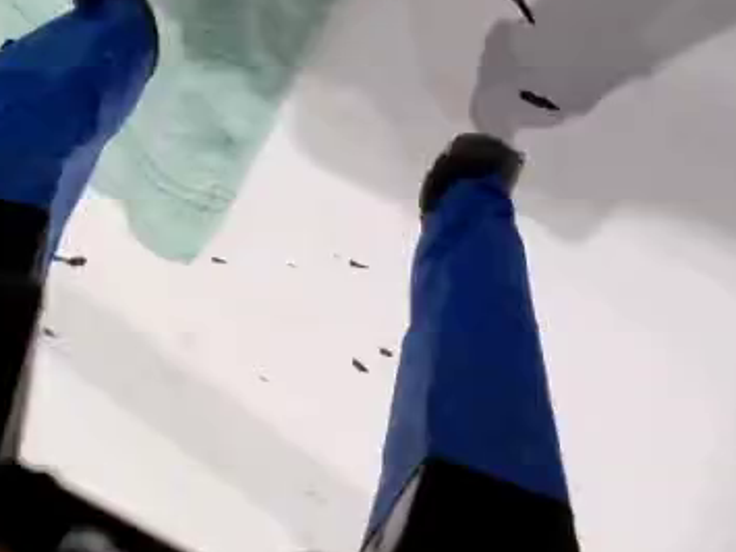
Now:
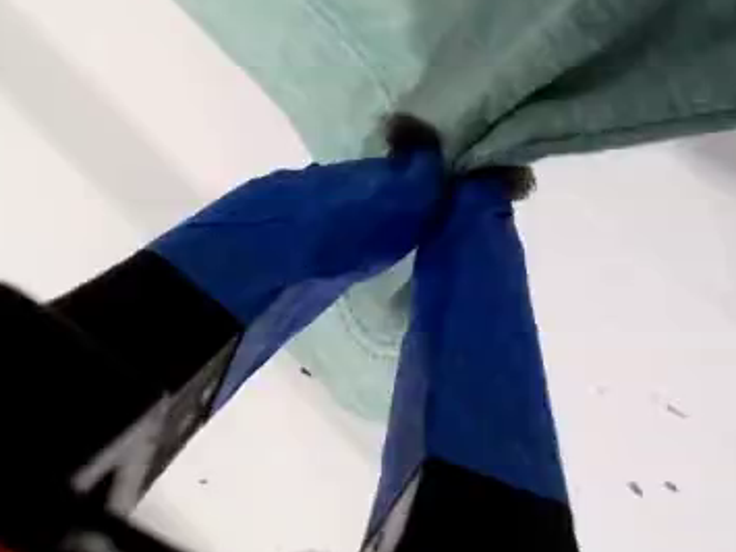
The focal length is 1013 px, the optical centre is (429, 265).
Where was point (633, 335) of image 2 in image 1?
[264, 181]
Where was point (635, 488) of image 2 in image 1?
[353, 362]
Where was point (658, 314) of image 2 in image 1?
[272, 147]
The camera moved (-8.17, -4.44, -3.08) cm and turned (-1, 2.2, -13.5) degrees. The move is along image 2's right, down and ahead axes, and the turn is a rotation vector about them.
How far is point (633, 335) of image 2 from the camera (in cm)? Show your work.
Match in image 1: (264, 181)
Lens distortion: small
Without the rotation = (264, 181) rotated by (1, -2.2, 13.5) degrees = (250, 122)
Parallax in x = 250 - 633 = -383 px
Pixels from centre = 250 - 429 = -179 px
Depth = (focal length · move right - pixels from centre · move ahead) / parallax = (1013 · (-8.17) - (-179) · (-3.08)) / (-383) = (-8276.21 - 551.32) / (-383) = -8827.53 / (-383) = 23.0 cm
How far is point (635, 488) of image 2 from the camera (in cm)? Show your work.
Match in image 1: (353, 362)
Lens distortion: small
Without the rotation = (353, 362) rotated by (1, -2.2, 13.5) degrees = (296, 320)
Parallax in x = 296 - 635 = -339 px
Pixels from centre = 296 - 429 = -133 px
Depth = (focal length · move right - pixels from centre · move ahead) / parallax = (1013 · (-8.17) - (-133) · (-3.08)) / (-339) = (-8276.21 - 409.64) / (-339) = -8685.85 / (-339) = 25.6 cm
